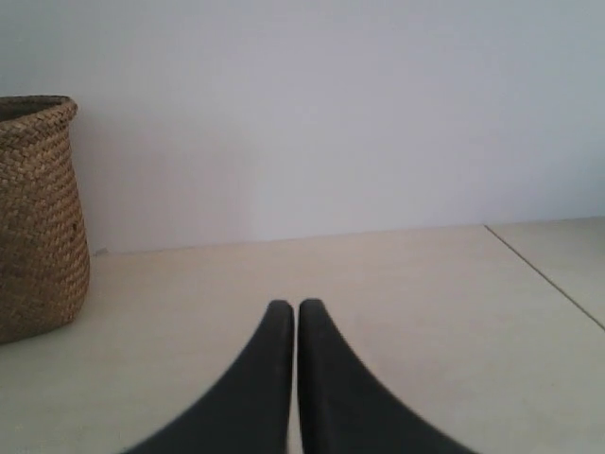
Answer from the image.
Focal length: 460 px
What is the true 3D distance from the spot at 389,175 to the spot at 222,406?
~63.2 cm
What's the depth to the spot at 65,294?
~51.6 cm
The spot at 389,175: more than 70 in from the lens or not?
No
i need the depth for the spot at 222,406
~7.0 cm
